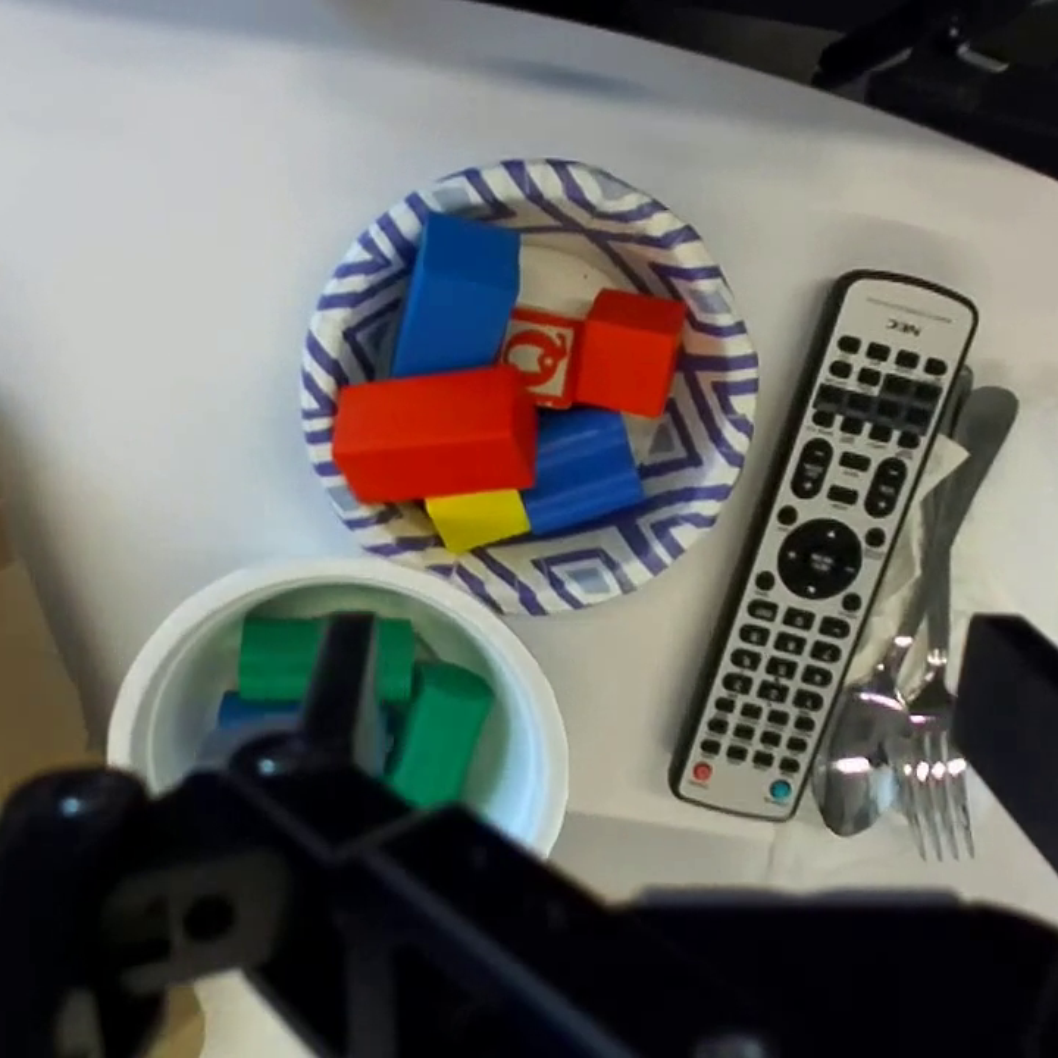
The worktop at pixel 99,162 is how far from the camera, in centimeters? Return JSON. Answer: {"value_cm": 36.4}
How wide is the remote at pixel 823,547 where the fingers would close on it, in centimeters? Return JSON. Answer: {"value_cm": 5.1}
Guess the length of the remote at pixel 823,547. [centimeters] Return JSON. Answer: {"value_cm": 20.4}
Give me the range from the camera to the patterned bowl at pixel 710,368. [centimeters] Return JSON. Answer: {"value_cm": 36.4}
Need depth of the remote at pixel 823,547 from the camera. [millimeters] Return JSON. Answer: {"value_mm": 385}
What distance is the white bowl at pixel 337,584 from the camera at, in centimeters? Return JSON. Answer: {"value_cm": 36.0}
